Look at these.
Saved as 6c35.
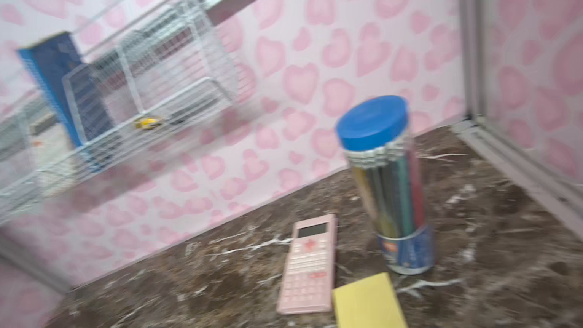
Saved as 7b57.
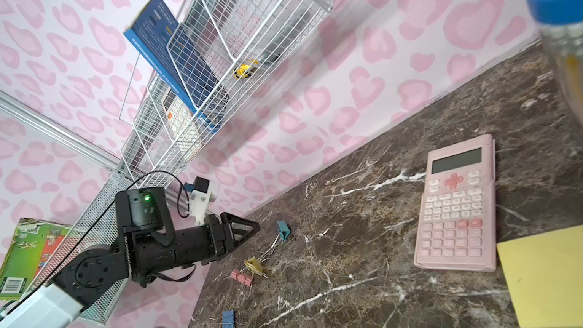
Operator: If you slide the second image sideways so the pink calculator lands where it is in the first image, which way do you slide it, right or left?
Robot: left
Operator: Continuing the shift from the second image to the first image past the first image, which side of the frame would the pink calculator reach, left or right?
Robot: left
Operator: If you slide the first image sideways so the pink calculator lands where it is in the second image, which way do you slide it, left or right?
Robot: right
